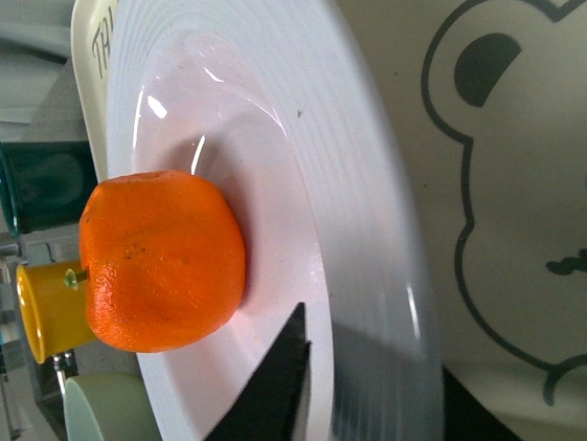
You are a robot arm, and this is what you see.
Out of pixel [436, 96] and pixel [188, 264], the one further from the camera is pixel [188, 264].
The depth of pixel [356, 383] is 80 millimetres.
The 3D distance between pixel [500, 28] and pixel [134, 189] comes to 125 millimetres.
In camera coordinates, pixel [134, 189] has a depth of 152 millimetres.
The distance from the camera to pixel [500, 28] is 82 millimetres.
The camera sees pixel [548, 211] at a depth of 82 millimetres.
